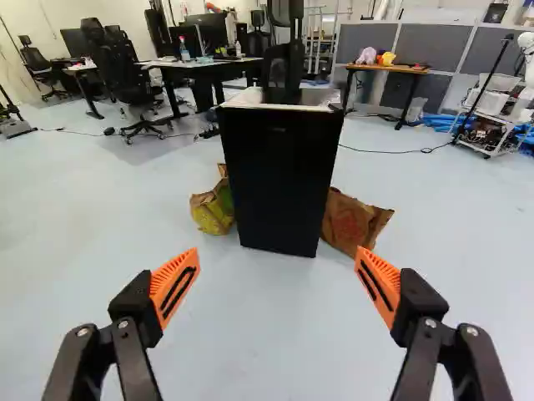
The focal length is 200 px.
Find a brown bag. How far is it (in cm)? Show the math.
Position in the image: (353, 223)
Endpoints: (342, 250), (361, 202)
Span in pixels = √((361 - 342)² + (250 - 202)²) = 52 px
Actual span ≈ 29.8 cm
Distance from the camera = focal length · actual span / span in pixels = 200 · 29.8 / 52 = 114.6 cm
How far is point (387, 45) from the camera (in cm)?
261.6
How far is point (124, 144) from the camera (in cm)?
245.1
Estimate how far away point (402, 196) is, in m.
1.56
